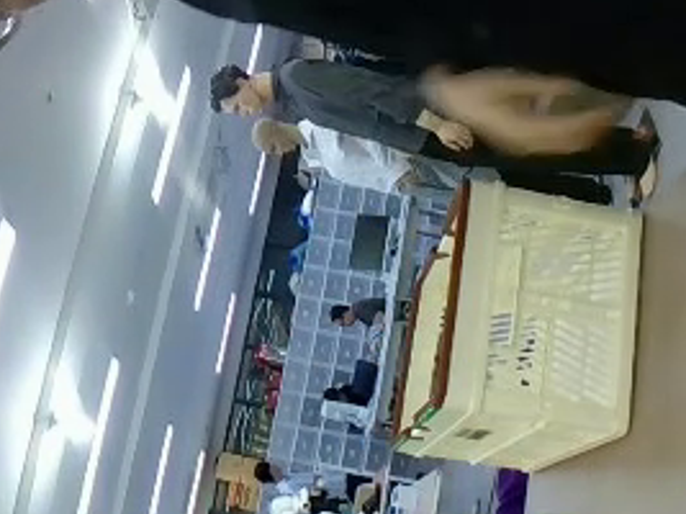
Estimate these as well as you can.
- At what distance from the camera does the point at (127,348) appear (feet)? Return JSON.
- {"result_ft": 16}
- Compute the norm of the vector from the point at (50,330) to the point at (109,62). I need it in feet. Return JSON.
- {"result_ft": 4}
- Of the two, the point at (222,412) and the point at (664,404), which is closest to the camera? Return JSON.
- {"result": "point at (664,404)"}
- In this picture, how far from the camera is the point at (204,237) (feet)? Return JSON.
- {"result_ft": 18}
- Compute the depth of the point at (50,330) in camera coordinates. I need it in feet. Return JSON.
- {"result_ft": 12}
- Say how far the point at (127,348) is from the point at (204,237). I need it in feet. Return JSON.
- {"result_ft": 3}
- what is distance of the point at (42,407) to the camera
I need it in feet. Return JSON.
- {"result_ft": 12}
- what depth is the point at (109,62) at
I need it in feet. Return JSON.
- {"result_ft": 13}
